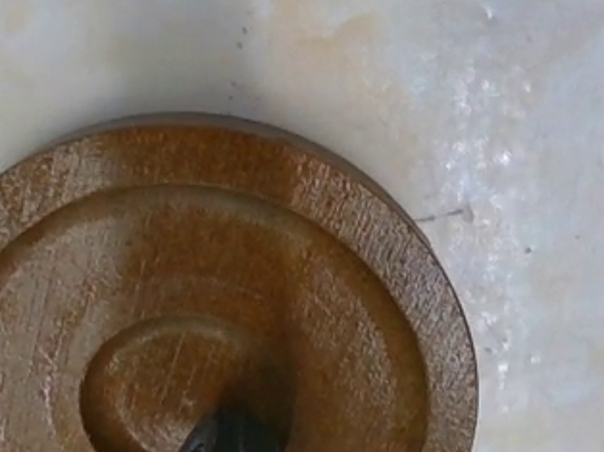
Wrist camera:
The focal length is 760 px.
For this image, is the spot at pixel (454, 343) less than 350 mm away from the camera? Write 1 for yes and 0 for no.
1
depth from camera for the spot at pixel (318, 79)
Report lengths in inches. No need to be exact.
5 in
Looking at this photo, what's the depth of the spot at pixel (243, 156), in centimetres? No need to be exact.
13 cm
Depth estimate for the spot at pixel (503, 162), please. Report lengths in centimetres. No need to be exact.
14 cm
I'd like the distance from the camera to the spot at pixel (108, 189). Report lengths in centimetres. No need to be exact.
13 cm
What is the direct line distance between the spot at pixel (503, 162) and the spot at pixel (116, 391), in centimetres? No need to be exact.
8 cm
